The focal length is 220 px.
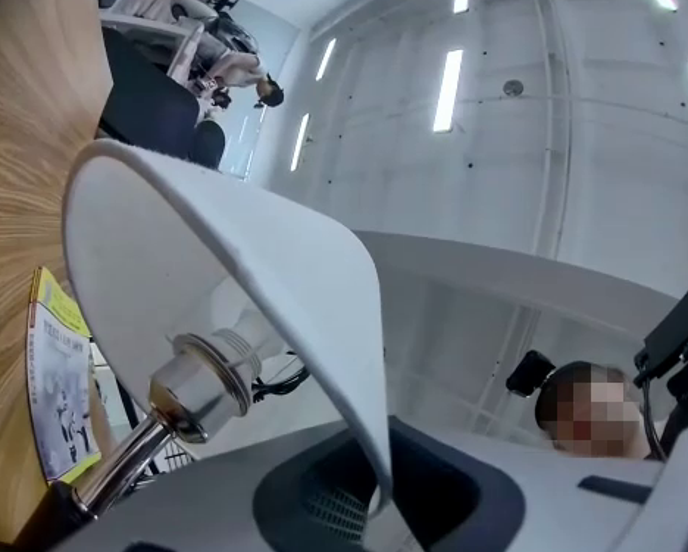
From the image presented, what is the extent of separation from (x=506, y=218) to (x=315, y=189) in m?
3.801

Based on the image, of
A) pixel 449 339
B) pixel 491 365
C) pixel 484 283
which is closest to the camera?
pixel 484 283

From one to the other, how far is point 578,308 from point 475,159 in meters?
2.484

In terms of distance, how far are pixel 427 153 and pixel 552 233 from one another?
2047 mm

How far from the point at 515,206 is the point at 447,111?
4.109 ft

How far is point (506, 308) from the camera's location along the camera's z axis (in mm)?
1913

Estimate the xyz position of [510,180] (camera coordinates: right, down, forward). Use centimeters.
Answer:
(184.1, -115.9, 206.6)

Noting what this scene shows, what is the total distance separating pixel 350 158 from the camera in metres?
4.103

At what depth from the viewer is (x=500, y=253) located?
0.983 metres

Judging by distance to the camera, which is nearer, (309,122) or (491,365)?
(491,365)

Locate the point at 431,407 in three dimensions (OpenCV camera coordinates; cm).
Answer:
(112.3, 169.7, 243.3)

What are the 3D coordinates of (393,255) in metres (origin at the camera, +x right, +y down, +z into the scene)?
(0.339, -0.148, 1.526)

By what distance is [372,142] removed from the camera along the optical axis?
12.194ft

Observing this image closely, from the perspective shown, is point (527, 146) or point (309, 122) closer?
point (527, 146)

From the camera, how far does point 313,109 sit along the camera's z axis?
462.5cm

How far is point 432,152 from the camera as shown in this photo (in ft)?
9.494

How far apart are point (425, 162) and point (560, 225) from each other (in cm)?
201.3

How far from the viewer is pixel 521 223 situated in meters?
1.953

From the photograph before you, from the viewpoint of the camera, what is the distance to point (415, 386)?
267.4 cm

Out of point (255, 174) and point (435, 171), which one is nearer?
point (435, 171)

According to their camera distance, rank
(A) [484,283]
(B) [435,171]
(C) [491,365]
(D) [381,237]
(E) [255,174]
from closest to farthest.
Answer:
(A) [484,283] → (D) [381,237] → (C) [491,365] → (B) [435,171] → (E) [255,174]

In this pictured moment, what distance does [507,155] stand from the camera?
2.086 m

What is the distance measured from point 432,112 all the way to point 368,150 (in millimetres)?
1287
